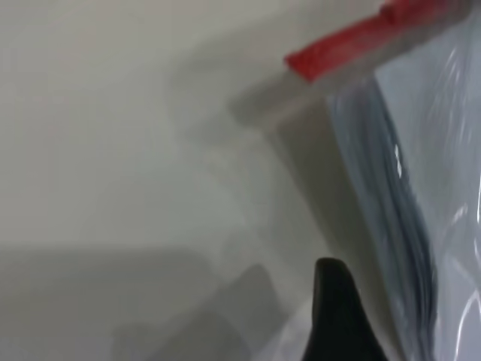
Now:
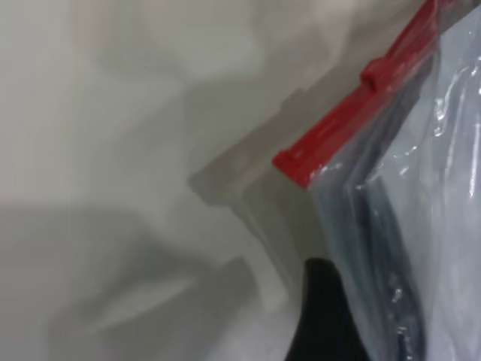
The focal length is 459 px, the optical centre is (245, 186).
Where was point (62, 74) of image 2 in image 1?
[261, 71]
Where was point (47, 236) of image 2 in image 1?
[246, 183]
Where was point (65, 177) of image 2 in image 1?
[260, 143]
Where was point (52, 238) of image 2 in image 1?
[249, 185]
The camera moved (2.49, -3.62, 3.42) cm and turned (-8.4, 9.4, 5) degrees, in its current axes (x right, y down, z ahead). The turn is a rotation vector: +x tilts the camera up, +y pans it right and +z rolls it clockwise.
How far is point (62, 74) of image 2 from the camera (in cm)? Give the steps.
In image 1: (261, 71)
Lens distortion: small
Without the rotation = (261, 71) rotated by (8.4, -9.4, -5) degrees = (170, -3)
Disparity in x = 170 - 62 = 108 px
Pixels from centre = 170 - 245 = -75 px
Depth = (focal length · move right - pixels from centre · move ahead) / disparity = (459 · 2.49 - (-75) · 3.42) / 108 = (1142.91 - (-256.5)) / 108 = 1399.41 / 108 = 13.0 cm
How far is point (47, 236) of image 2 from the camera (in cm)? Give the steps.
In image 1: (246, 183)
Lens distortion: small
Without the rotation = (246, 183) rotated by (8.4, -9.4, -5) degrees = (166, 118)
Disparity in x = 166 - 47 = 119 px
Pixels from centre = 166 - 245 = -79 px
Depth = (focal length · move right - pixels from centre · move ahead) / disparity = (459 · 2.49 - (-79) · 3.42) / 119 = (1142.91 - (-270.18)) / 119 = 1413.09 / 119 = 11.9 cm
